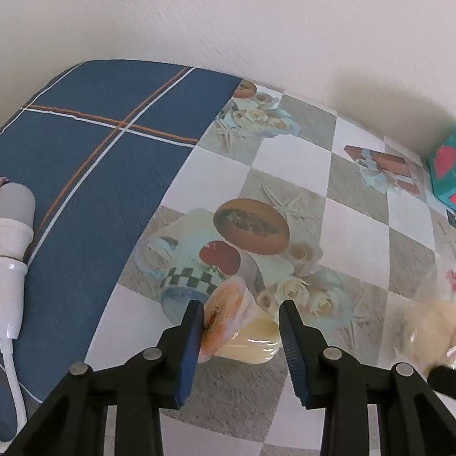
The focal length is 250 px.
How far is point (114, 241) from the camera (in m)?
0.149
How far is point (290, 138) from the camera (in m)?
0.216
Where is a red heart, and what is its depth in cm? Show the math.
Location: (218, 253)
Opposite edges: (204, 246), (239, 266)
Apparent size = sqrt((239 - 204)^2 + (266 - 246)^2) = 40 px
Physical size ≈ 2.6 cm
Distance = focal length * physical size / apparent size = 250 * 2.6 / 40 = 16.2 cm
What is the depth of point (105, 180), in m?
0.167
